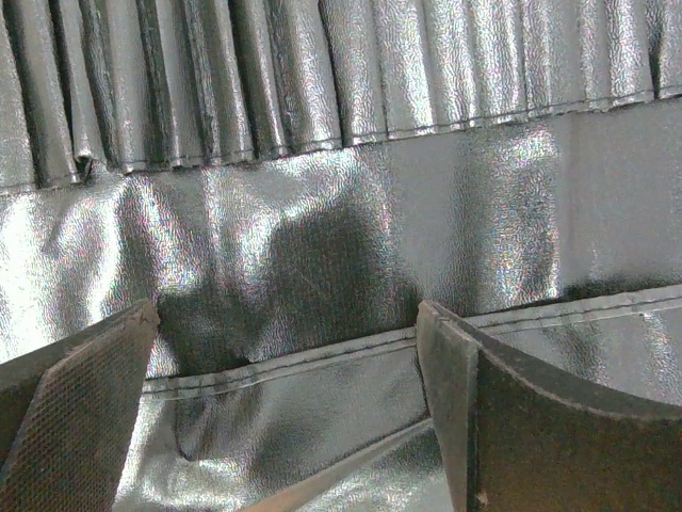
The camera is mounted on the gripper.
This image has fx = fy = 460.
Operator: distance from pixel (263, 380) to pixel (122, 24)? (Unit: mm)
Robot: 119
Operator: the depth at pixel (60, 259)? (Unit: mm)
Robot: 140
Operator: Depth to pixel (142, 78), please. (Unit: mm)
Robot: 135
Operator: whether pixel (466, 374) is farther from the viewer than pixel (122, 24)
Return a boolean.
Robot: false
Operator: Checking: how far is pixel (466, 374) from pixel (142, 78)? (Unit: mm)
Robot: 123
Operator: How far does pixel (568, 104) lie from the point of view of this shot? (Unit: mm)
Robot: 141
